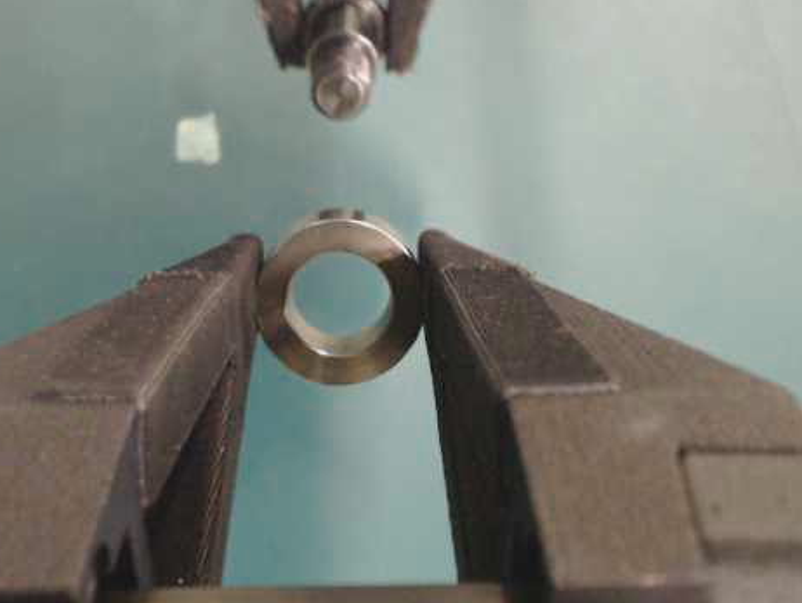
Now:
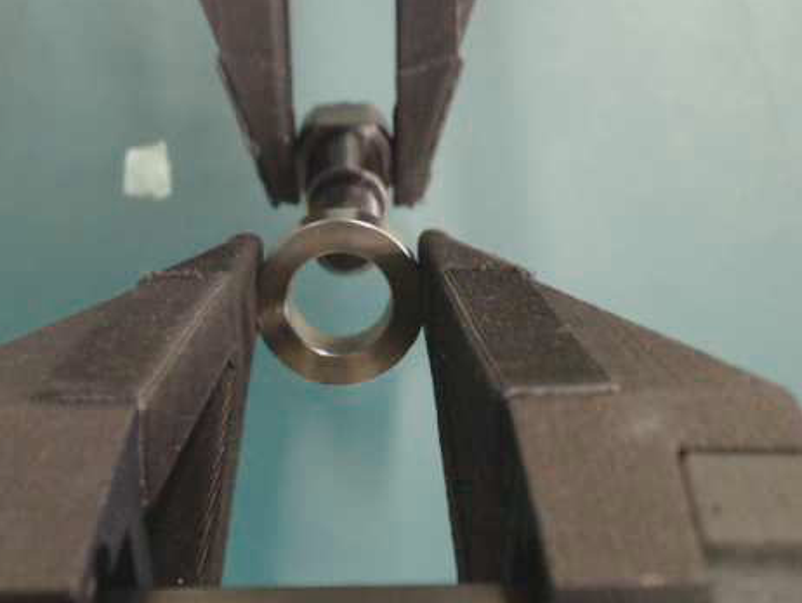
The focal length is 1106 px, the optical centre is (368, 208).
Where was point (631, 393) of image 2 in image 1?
on the gripper
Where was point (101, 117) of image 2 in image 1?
[154, 91]
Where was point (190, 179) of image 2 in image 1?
[236, 146]
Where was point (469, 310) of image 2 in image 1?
on the gripper
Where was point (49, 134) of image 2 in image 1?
[107, 106]
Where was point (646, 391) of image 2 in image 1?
on the gripper
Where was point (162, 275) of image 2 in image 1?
on the gripper
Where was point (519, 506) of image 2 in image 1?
on the gripper
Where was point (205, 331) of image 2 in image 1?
on the gripper
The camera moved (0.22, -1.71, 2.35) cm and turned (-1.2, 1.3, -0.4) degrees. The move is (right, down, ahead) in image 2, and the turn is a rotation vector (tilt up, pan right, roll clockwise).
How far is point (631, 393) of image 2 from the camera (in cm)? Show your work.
Same point in image 1: it moves with the camera, so can't triangulate
Estimated depth ≈ 9.7 cm
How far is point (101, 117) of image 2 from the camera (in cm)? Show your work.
Same point in image 1: (154, 91)
Lens distortion: small
With the camera's turn undone = (154, 91) rotated by (1.2, -1.3, 0.4) degrees = (128, 65)
Shift in y = 65 - 117 = -52 px
Pixels from centre = 65 - 208 = -143 px
Depth = (focal length * move down - pixels from centre * move ahead) / shift = (1106 * (-1.71) - (-143) * 2.35) / (-52) = (-1891.26 - (-336.05)) / (-52) = -1555.21 / (-52) = 29.9 cm
